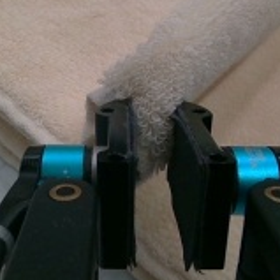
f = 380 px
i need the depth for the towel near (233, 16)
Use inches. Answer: It's roughly 7.0 in from the lens.
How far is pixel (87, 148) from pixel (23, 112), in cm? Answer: It's about 5.4 cm.
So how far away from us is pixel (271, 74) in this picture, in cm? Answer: 21.4 cm, roughly.
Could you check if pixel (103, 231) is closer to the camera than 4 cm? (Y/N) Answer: N
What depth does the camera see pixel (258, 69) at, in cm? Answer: That's 21.2 cm.
